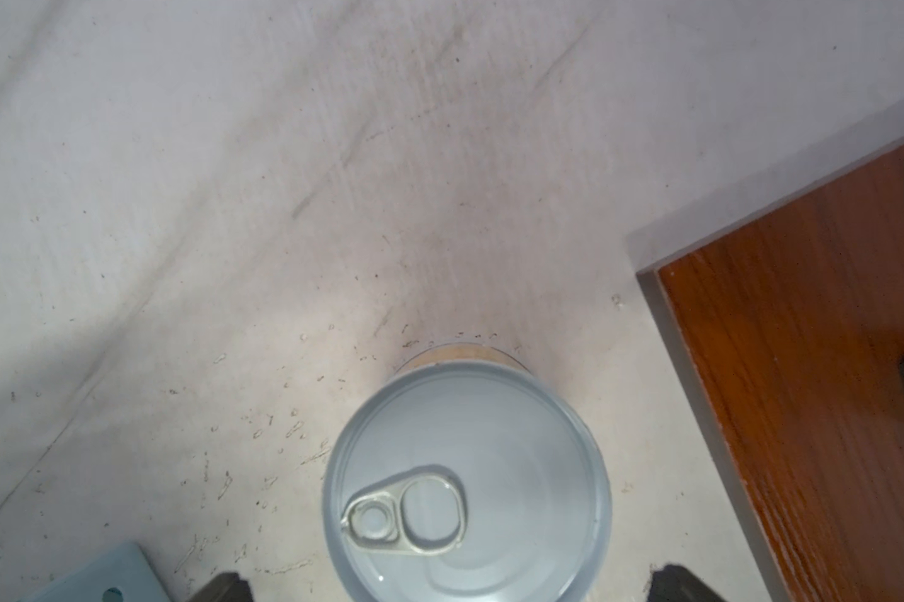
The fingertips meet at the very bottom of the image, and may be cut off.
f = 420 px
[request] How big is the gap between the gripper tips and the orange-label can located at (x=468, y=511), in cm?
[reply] The orange-label can located at (x=468, y=511) is 2.1 centimetres away.
